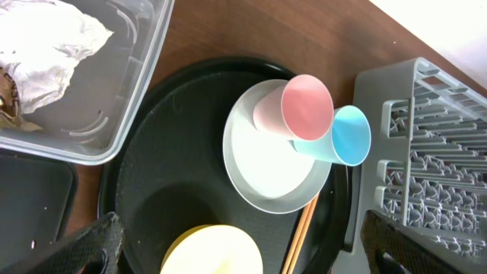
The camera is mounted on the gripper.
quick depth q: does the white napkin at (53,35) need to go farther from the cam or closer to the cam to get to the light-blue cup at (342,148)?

Farther

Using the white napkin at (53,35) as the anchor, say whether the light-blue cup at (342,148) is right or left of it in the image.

Right

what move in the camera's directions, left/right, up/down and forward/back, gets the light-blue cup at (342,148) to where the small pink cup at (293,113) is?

77 millimeters left / 42 millimeters up / 50 millimeters back

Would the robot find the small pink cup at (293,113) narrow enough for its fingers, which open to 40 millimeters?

No

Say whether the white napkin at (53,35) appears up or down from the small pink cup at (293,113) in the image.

Up

